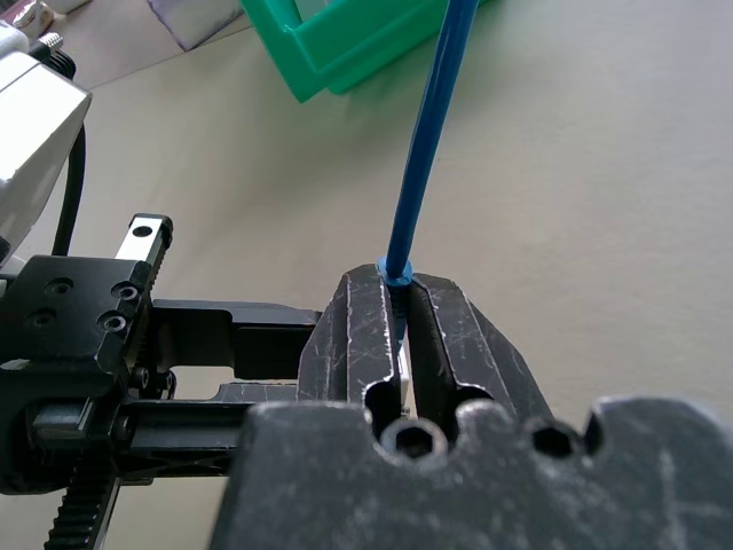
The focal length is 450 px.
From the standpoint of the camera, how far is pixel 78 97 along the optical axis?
0.274 ft

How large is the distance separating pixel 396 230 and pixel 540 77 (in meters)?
0.135

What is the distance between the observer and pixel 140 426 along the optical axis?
0.328 ft

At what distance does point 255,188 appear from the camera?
0.239 metres

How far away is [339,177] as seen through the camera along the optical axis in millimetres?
213

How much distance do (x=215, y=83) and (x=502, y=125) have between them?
21.6 cm

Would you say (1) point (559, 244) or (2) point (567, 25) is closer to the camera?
(1) point (559, 244)

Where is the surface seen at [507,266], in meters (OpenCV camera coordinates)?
(0.051, -0.003, 0.154)

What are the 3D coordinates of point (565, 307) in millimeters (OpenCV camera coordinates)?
(63, 10, 138)

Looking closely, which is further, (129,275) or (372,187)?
(372,187)

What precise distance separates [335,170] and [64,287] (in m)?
0.135

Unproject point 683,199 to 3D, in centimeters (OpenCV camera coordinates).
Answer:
(9.8, -2.3, 13.5)

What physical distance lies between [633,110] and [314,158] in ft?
0.454

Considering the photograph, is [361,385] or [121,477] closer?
[361,385]

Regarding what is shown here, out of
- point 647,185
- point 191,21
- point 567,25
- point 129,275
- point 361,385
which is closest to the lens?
point 361,385

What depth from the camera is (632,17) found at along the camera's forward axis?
0.564ft

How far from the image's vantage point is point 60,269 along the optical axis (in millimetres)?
111

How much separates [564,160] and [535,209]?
21 mm

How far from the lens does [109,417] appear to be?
95mm

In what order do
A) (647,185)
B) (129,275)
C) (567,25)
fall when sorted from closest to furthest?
(129,275)
(647,185)
(567,25)

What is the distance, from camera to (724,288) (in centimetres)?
12.0

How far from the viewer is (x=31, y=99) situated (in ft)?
0.255
